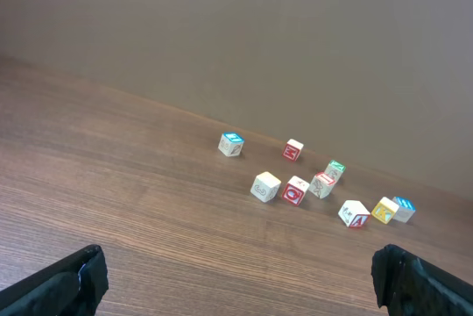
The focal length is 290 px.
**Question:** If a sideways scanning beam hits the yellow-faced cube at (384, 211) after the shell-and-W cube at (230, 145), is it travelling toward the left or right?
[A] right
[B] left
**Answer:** [A]

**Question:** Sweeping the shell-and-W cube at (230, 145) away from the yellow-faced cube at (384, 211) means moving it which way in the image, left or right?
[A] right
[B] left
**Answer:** [B]

